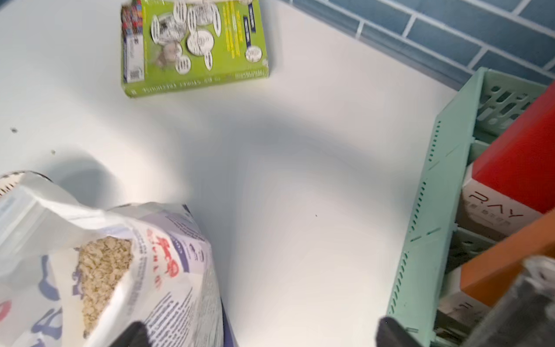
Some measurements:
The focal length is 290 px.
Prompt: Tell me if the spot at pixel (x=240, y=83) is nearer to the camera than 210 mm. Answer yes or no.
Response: no

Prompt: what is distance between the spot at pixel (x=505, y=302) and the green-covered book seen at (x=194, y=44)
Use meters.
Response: 0.383 m

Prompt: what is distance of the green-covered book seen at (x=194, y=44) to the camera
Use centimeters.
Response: 37.9 cm

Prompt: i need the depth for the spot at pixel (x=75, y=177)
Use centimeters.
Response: 34.4 cm

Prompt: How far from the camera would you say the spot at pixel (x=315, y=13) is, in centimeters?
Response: 45.9 cm

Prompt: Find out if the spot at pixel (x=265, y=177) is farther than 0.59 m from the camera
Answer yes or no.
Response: no

